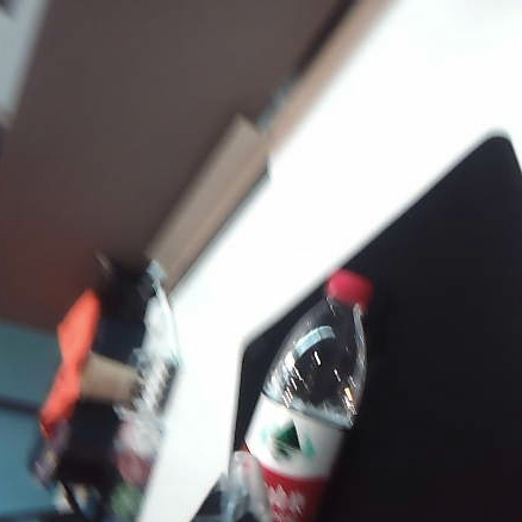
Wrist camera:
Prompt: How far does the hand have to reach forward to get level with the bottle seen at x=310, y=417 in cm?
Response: 19.3

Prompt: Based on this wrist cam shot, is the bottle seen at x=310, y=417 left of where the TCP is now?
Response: No

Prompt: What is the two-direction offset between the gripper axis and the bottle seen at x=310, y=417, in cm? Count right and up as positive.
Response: 2.4, -17.6

